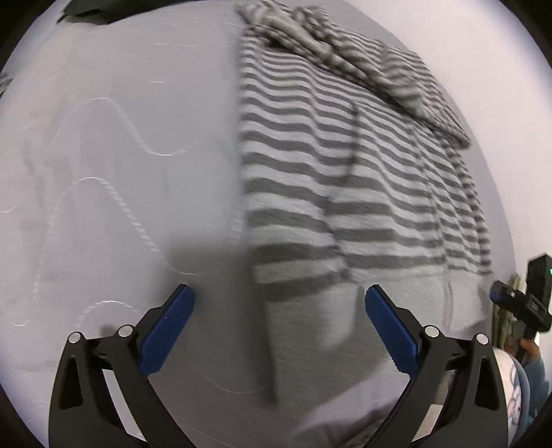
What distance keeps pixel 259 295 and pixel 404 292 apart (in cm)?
10.3

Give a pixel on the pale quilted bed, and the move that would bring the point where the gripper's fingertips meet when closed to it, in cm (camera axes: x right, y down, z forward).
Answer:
(114, 145), offset (-10.0, -8.6, -3.7)

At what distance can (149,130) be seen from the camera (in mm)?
105

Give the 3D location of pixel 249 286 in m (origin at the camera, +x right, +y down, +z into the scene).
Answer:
(-0.015, 0.030, 0.106)

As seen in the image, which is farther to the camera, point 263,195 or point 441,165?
point 441,165

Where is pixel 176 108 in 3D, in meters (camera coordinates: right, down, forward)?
(-0.068, -0.080, 0.114)

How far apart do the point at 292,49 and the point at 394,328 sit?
0.785ft

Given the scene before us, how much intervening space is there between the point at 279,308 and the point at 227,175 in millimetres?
78

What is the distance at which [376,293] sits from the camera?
9.7cm

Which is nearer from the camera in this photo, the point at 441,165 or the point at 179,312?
the point at 179,312

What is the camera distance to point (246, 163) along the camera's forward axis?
117 millimetres

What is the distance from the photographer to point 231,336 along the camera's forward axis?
0.315 ft

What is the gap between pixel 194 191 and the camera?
108 mm

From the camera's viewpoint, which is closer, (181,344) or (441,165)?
(181,344)

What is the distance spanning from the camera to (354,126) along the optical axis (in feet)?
0.520

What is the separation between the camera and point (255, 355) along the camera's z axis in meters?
0.098

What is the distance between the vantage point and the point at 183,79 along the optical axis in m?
0.121

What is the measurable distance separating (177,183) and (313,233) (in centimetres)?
7.9
